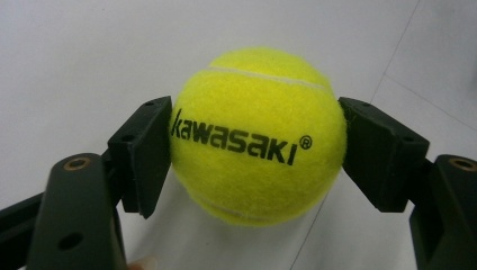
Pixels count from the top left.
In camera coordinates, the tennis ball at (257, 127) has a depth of 7.8 cm.
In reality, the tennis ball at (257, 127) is 6.3 cm wide.
